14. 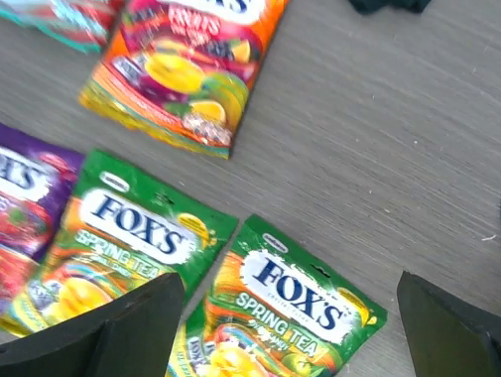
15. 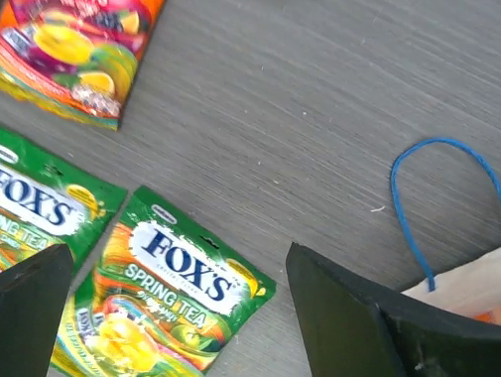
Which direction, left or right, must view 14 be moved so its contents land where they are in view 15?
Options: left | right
left
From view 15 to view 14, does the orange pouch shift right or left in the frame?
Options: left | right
right
